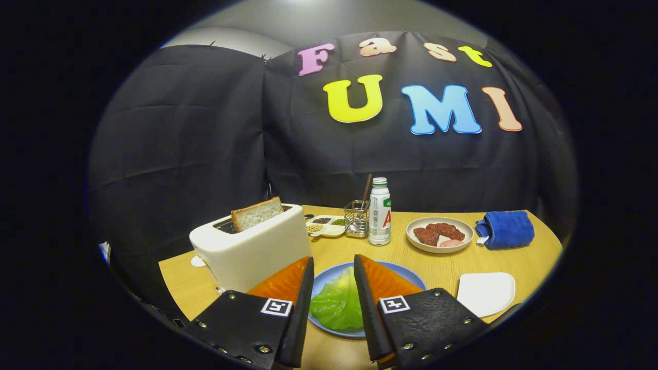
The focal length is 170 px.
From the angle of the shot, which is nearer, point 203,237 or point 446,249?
point 203,237

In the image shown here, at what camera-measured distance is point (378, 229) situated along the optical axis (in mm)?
427

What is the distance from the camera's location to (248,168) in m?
0.893

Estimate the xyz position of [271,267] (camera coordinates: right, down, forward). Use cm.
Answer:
(-10.4, 14.3, 23.7)

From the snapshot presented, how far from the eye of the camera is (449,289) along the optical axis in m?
0.210

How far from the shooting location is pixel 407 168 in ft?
2.221

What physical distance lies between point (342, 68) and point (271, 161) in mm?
778

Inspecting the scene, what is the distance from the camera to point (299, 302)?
0.072 meters

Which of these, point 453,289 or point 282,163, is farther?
point 282,163

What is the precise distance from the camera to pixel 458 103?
0.505m

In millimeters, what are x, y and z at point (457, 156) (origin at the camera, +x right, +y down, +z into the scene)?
(537, -176, 573)

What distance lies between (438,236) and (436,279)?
0.173 meters

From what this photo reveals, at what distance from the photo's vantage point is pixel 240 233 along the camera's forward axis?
0.209 metres

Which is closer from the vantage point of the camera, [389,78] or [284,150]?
[389,78]

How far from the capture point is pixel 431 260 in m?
0.326

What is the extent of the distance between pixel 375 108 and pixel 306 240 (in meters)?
0.711

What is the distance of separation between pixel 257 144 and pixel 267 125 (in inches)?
6.16
